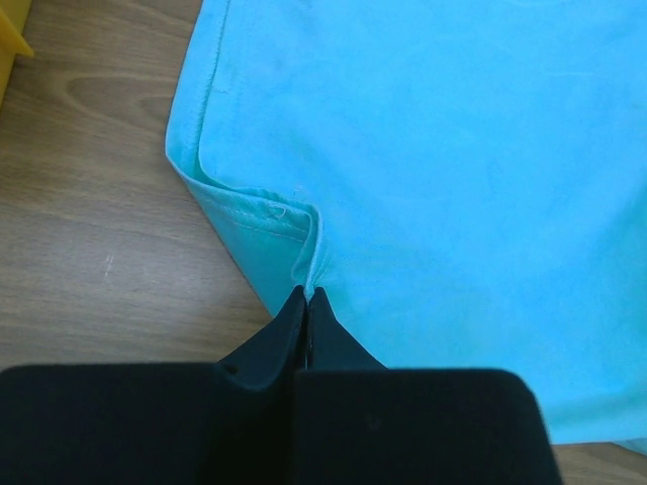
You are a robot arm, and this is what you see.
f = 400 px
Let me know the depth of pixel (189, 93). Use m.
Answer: The camera is 0.203 meters from pixel (189, 93).
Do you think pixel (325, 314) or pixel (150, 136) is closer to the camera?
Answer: I'd say pixel (325, 314).
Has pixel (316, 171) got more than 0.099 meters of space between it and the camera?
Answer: yes
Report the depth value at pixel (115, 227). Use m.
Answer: I'd say 0.186 meters.
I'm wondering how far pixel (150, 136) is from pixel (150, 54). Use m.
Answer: Just about 0.045 meters.
